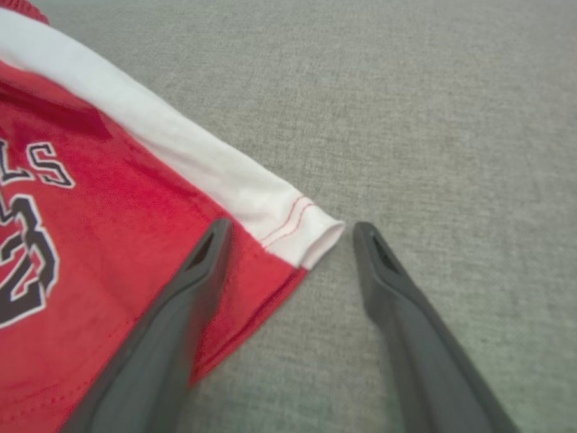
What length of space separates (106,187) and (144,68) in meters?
0.083

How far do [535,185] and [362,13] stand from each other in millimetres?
144

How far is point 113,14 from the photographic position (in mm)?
209

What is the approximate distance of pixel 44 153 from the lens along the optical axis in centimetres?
11.1

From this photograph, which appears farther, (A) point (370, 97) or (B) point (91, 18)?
(B) point (91, 18)

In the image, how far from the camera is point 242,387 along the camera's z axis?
78 millimetres

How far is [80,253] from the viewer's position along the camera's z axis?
9.4cm

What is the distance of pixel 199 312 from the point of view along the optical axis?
7.9 cm

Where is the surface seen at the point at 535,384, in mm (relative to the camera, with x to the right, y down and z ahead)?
(60, 41, 72)

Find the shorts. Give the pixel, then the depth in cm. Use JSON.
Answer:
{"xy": [48, 197], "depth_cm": 10.4}

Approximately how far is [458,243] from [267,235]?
0.191 feet

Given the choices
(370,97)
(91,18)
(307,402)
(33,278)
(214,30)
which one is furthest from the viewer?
(91,18)

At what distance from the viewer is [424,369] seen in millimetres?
62

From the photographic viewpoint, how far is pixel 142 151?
0.106 meters

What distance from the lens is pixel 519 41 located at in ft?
0.510

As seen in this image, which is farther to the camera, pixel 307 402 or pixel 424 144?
pixel 424 144

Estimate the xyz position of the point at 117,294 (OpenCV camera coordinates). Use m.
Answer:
(-0.049, 0.022, 0.089)

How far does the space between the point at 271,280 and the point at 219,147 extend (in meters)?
0.048
